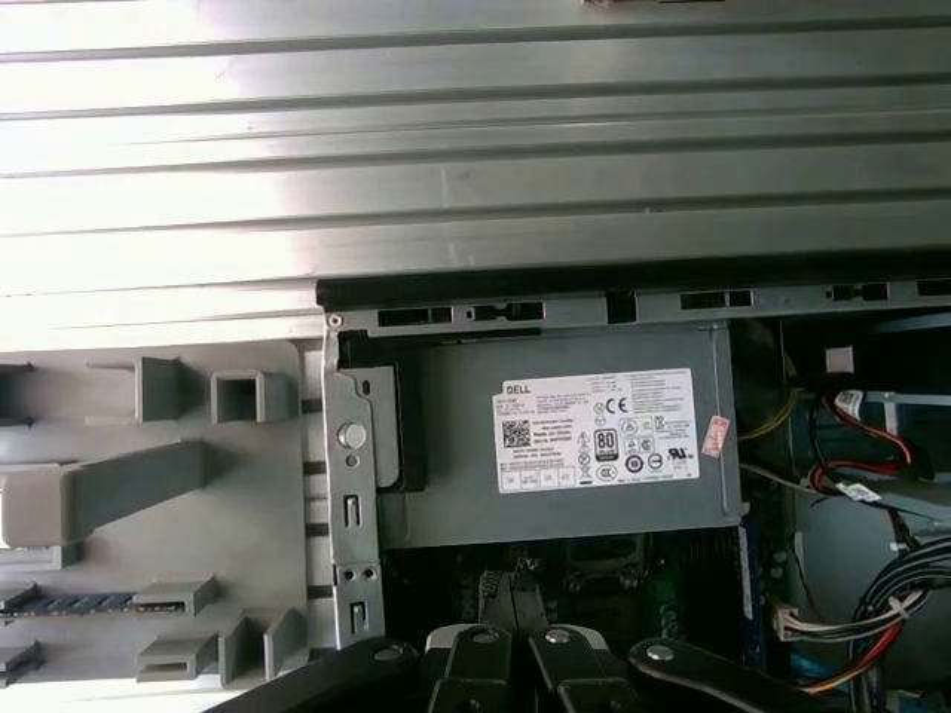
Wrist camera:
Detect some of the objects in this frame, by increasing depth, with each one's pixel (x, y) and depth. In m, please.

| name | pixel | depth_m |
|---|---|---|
| gray power supply unit | [574, 432] | 0.225 |
| multicolored wire bundle | [905, 584] | 0.317 |

